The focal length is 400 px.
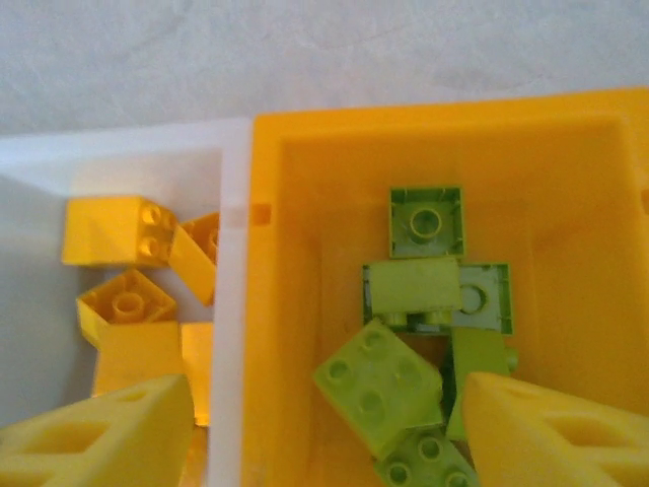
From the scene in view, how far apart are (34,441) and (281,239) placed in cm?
7.8

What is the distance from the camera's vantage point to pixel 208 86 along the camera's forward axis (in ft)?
0.75

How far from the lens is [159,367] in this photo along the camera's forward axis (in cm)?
17.0

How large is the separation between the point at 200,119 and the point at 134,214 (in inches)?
2.88

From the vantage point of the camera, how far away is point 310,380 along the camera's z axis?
0.534 ft

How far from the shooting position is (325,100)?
0.21 m

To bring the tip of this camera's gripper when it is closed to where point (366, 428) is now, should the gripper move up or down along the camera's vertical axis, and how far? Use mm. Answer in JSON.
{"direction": "down", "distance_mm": 29}

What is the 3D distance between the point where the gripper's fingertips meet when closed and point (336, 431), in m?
0.10

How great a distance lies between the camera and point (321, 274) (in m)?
0.19

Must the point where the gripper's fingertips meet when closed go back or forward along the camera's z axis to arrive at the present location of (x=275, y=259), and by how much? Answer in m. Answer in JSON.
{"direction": "forward", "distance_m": 0.028}

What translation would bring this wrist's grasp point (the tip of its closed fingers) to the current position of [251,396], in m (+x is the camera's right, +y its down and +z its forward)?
(-0.021, 0.009, 0.022)

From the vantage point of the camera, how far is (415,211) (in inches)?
6.78

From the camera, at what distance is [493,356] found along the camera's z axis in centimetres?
14.5

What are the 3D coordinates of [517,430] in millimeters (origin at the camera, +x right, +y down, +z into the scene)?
(34, 32, 69)

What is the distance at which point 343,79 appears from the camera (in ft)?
0.70

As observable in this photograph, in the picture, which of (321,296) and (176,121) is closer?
(321,296)

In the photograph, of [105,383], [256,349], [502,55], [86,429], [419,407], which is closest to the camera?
[86,429]

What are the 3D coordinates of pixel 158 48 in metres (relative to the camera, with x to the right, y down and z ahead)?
(-0.097, -0.119, 0.239)

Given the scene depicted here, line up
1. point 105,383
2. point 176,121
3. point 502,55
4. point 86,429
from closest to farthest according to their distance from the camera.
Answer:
point 86,429 → point 105,383 → point 502,55 → point 176,121

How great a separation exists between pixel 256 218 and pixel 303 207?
0.115 feet

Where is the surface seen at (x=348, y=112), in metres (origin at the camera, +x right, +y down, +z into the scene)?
(0.009, -0.042, 0.125)

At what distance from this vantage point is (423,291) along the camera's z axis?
0.469ft

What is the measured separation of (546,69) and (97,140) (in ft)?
0.68

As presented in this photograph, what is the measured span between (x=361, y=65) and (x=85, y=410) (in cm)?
20.1

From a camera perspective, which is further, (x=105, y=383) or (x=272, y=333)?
(x=105, y=383)

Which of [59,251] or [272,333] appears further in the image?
[59,251]

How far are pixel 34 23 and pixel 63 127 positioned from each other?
3.16 inches
